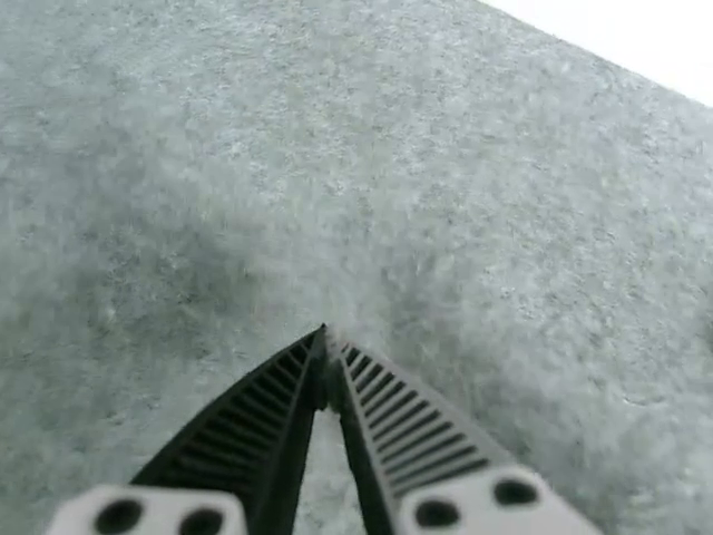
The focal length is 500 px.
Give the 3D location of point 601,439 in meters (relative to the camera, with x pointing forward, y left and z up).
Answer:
(0.225, -0.109, -0.077)

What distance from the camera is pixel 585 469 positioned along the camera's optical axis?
8.57 inches

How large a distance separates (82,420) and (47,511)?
3.4 cm

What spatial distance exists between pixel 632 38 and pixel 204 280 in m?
0.33

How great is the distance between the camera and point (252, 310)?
232 mm

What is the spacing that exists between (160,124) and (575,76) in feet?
0.88

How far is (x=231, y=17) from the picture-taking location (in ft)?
1.06

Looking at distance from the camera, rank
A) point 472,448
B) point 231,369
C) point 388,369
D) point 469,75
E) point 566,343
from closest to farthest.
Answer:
point 472,448
point 388,369
point 231,369
point 566,343
point 469,75

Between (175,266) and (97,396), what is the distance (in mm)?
64

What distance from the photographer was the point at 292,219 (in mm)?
257

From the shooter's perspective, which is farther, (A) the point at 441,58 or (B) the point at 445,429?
(A) the point at 441,58

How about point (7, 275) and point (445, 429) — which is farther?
point (7, 275)

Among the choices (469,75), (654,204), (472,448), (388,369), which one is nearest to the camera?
(472,448)

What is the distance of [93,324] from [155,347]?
2.9cm

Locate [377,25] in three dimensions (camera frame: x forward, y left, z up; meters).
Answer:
(0.338, -0.014, 0.162)

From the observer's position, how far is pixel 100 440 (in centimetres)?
19.9

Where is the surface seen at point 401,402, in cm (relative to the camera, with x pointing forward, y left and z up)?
(9.9, -0.9, -2.7)

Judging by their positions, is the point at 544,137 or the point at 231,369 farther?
the point at 544,137

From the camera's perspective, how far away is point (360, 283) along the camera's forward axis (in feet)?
0.80

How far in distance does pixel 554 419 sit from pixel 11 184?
280 mm

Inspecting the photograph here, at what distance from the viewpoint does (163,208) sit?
25.0cm

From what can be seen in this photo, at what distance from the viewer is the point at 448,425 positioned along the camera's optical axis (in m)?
0.09

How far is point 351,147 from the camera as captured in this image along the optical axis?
285 millimetres
